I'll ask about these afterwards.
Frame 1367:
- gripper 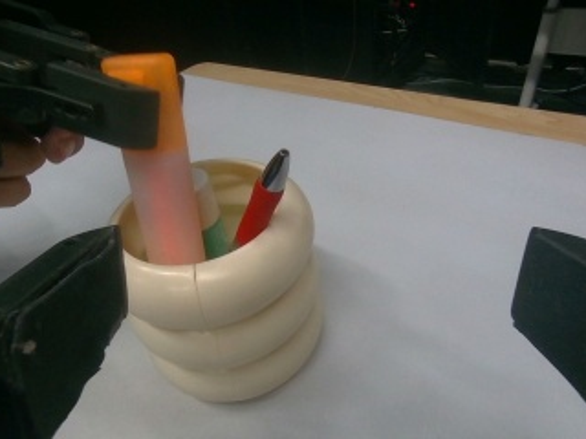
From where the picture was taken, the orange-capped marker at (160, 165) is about 16 cm away.
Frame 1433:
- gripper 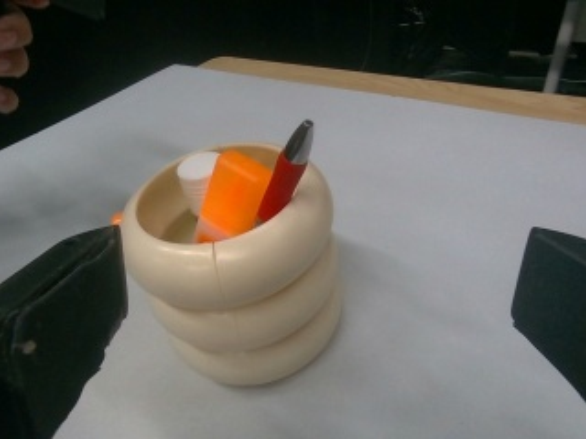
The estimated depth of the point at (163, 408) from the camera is 21 cm.
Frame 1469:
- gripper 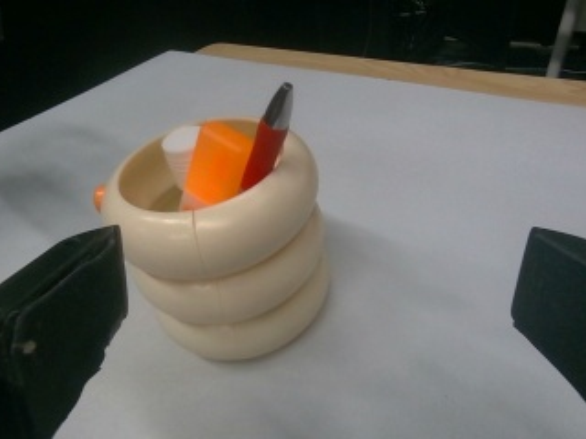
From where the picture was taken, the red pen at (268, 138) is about 15 cm away.
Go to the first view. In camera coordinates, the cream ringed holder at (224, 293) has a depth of 15 cm.
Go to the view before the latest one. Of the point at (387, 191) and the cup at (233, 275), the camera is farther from the point at (387, 191).
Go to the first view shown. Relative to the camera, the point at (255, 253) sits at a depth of 16 cm.
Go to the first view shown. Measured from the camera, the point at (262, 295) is 16 cm away.
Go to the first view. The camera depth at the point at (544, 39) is 142 cm.
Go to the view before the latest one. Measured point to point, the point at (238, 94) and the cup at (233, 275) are 41 cm apart.
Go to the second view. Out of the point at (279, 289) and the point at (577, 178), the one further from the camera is the point at (577, 178).
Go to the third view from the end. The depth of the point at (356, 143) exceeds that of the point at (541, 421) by 21 cm.
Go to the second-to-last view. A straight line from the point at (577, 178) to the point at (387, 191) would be 14 cm long.
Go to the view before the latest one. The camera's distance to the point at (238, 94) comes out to 52 cm.
